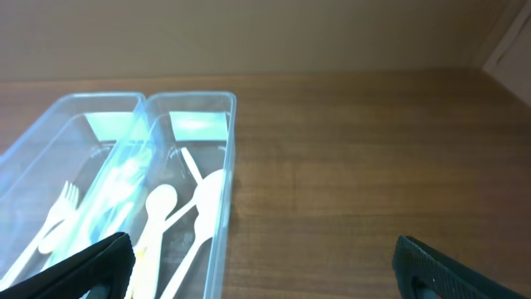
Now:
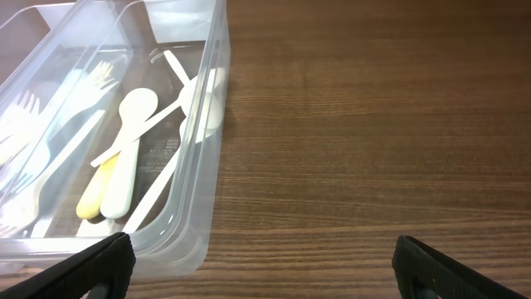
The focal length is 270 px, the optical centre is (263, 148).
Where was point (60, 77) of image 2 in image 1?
[95, 168]
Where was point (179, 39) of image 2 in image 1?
[194, 137]
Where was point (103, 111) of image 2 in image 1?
[132, 204]
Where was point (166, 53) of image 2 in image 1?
[183, 150]
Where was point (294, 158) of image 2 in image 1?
[284, 253]
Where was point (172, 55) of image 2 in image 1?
[187, 152]
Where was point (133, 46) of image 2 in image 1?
[155, 141]
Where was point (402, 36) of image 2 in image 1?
[372, 141]
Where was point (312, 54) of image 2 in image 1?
[300, 156]
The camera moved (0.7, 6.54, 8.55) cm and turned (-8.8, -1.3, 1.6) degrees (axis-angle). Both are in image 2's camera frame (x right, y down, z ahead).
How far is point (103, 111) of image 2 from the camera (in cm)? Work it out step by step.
In image 1: (132, 204)
Lens distortion: small
Without the rotation = (132, 204) rotated by (8.8, 1.3, -1.6) degrees = (143, 165)
Shift in y = 165 - 111 = 54 px
Pixels from centre = 165 - 148 = 17 px
Depth = (focal length · move down - pixels from centre · move ahead) / shift = (270 · 6.54 - 17 · 8.55) / 54 = (1765.8 - 145.35) / 54 = 1620.45 / 54 = 30.0 cm
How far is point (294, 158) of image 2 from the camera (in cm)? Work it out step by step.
In image 1: (284, 253)
Lens distortion: small
Without the rotation = (284, 253) rotated by (8.8, 1.3, -1.6) degrees = (291, 207)
Shift in y = 207 - 158 = 49 px
Pixels from centre = 207 - 148 = 59 px
Depth = (focal length · move down - pixels from centre · move ahead) / shift = (270 · 6.54 - 59 · 8.55) / 49 = (1765.8 - 504.45) / 49 = 1261.35 / 49 = 25.7 cm
